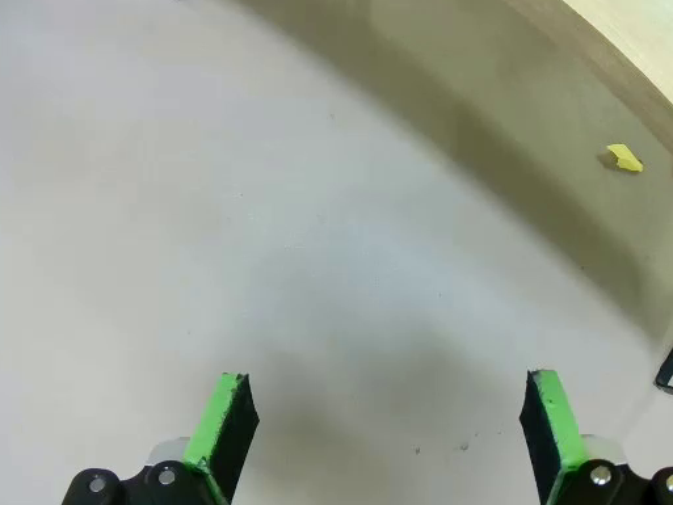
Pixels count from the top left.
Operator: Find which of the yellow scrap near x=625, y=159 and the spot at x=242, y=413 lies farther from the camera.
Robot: the yellow scrap near x=625, y=159
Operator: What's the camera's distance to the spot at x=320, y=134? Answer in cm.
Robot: 24.9 centimeters
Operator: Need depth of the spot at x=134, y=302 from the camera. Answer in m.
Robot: 0.238 meters
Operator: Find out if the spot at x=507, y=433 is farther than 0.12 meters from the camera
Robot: yes
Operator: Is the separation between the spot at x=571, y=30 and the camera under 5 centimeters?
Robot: no
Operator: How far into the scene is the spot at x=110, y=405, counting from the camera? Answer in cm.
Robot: 23.3 centimeters
